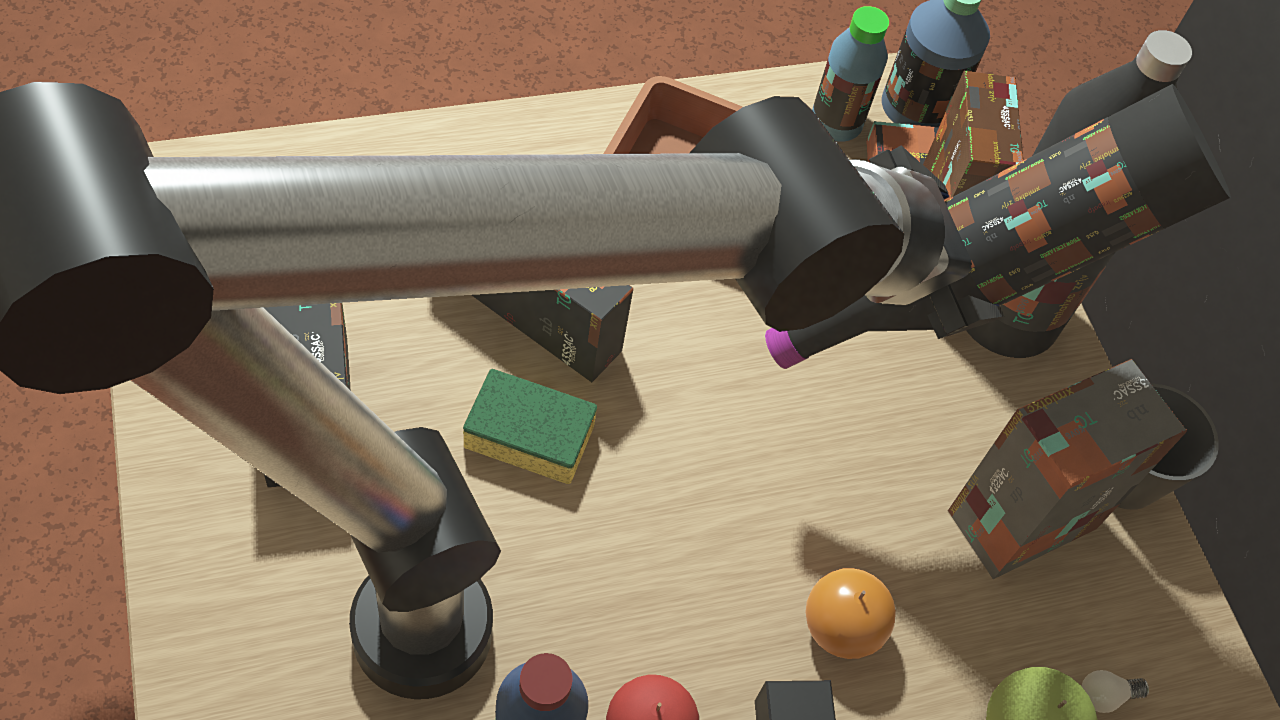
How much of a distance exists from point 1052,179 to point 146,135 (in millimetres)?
1496

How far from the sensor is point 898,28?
2247mm

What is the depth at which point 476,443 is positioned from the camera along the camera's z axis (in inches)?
40.29

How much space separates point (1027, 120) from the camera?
2.171 metres

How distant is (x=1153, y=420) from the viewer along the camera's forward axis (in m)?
0.927

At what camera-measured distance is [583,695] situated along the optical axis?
0.832 meters

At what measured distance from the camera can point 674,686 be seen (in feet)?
2.978

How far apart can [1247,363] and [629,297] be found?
70.3cm

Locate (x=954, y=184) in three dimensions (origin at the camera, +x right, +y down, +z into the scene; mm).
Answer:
(234, -131, 1036)

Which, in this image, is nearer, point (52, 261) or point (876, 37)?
point (52, 261)

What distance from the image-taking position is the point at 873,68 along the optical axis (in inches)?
45.77

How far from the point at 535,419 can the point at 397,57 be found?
1225 mm

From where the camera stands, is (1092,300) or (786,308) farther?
(1092,300)

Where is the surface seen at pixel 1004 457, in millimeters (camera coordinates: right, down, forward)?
(250, 67, 955)

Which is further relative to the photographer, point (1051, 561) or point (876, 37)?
point (876, 37)

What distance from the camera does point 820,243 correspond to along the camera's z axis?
1.924 ft

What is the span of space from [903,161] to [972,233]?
8.3 cm

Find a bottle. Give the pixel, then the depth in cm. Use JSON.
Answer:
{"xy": [1053, 216], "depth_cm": 83.3}
